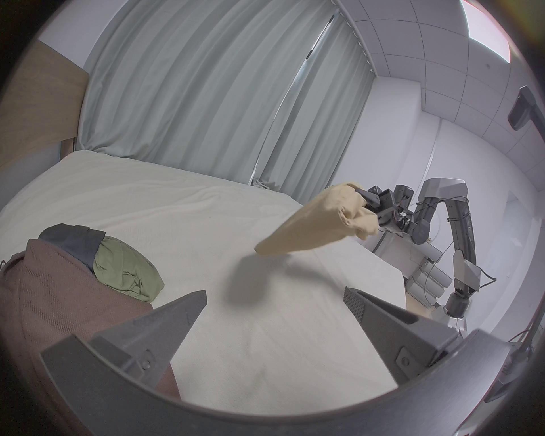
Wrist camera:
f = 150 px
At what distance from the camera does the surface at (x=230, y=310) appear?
23.9 centimeters.
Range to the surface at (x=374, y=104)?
165.3 centimeters.
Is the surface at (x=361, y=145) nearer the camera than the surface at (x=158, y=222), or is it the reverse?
The surface at (x=158, y=222).
